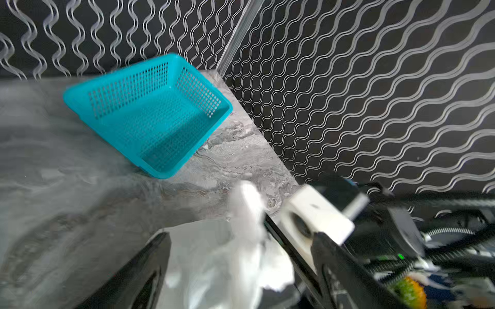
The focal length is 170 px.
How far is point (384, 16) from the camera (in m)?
0.461
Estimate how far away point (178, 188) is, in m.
0.462
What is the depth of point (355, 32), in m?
0.509
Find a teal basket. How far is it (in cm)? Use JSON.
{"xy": [152, 106], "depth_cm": 53.4}
